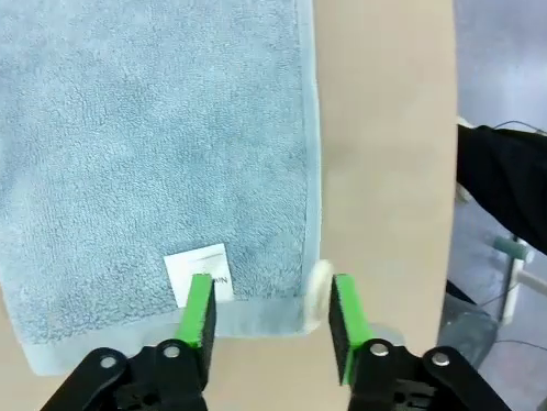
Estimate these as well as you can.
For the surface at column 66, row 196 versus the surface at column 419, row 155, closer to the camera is the surface at column 66, row 196.
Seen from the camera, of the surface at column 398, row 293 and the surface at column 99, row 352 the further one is the surface at column 398, row 293.
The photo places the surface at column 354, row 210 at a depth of 22.6 centimeters.
